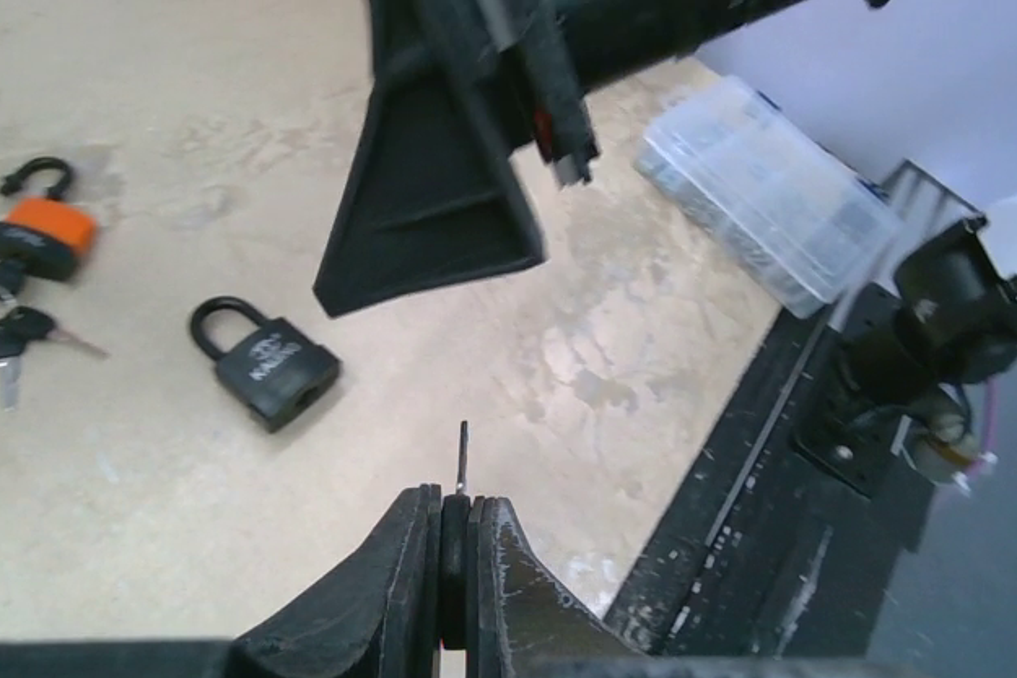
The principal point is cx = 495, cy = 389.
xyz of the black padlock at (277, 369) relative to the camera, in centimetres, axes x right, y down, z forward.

(-12.2, -1.1, 39.3)

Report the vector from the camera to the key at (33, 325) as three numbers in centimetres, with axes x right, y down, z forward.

(-25.9, -3.6, 38.9)

